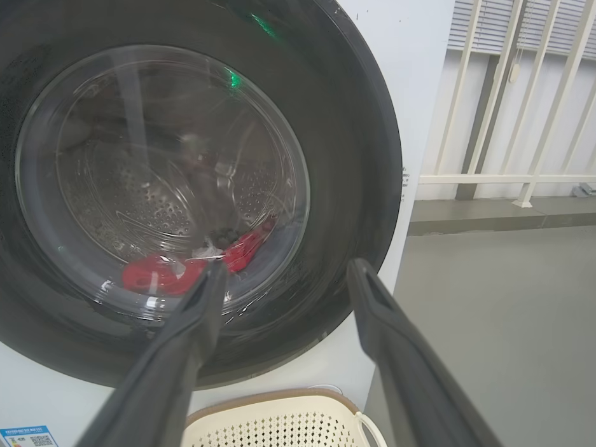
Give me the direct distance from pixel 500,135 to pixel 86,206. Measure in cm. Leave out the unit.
192.5
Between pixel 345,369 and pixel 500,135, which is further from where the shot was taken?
pixel 500,135
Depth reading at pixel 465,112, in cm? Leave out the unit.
164.0
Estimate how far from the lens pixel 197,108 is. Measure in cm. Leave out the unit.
35.0
